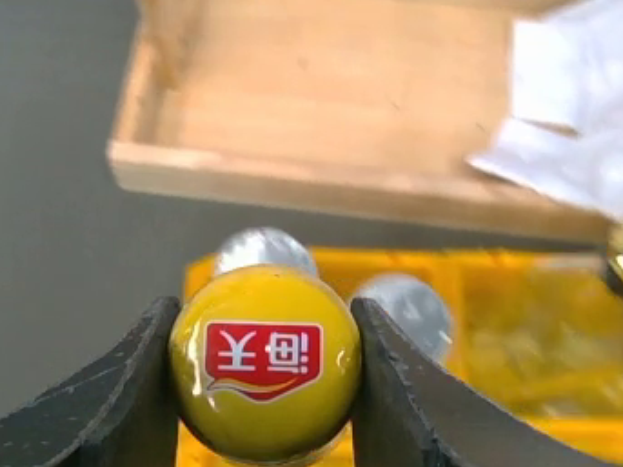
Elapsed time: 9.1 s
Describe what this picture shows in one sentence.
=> A gripper holds a round yellow item with a red and white label above a yellow tray, with a wooden tray beyond it on a grey surface.
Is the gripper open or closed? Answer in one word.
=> Closed
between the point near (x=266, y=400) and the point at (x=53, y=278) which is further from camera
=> point at (x=53, y=278)
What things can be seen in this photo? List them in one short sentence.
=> There is a yellow round lid with a red label, dark gripper fingers, a yellow divided tray, silvery round objects, a wooden tray and some white paper or cloth.
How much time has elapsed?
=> 9.1 seconds
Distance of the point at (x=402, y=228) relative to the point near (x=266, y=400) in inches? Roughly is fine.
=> 19
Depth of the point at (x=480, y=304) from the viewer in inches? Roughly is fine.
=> 20
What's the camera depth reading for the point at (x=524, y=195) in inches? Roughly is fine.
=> 21
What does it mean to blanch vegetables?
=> Boil briefly, then cool in ice water
